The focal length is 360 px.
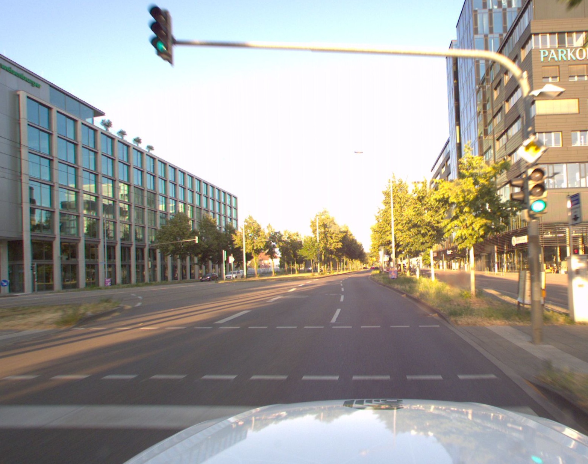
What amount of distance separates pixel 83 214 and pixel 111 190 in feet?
26.5

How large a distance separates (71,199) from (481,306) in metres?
62.9

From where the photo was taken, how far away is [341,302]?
14.9 m

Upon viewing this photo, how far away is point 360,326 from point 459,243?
6106 mm

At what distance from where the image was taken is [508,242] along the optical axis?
40.7 meters

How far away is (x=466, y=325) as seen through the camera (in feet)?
25.8

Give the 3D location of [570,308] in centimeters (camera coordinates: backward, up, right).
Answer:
(-782, -186, 690)

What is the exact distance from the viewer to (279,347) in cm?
686

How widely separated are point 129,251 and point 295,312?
65.3m

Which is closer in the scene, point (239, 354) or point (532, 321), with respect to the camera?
point (239, 354)

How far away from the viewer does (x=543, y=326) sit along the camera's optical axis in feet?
24.3

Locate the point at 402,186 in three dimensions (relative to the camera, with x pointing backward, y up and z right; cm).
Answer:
(-3738, 474, 1164)

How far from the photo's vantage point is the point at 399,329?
7.97 m

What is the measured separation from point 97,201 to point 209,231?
1741 cm

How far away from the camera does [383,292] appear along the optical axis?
62.5ft

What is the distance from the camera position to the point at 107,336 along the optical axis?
9.09 metres

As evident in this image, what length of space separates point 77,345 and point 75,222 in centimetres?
5891

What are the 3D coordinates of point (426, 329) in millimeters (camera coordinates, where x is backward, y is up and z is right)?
(-7770, -2186, 3046)

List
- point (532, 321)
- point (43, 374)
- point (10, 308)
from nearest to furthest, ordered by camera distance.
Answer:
1. point (43, 374)
2. point (532, 321)
3. point (10, 308)

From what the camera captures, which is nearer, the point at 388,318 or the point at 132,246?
the point at 388,318

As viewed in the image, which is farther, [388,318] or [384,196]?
[384,196]

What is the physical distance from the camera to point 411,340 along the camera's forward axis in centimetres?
673

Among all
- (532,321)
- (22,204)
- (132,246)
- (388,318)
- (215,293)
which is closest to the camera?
(532,321)
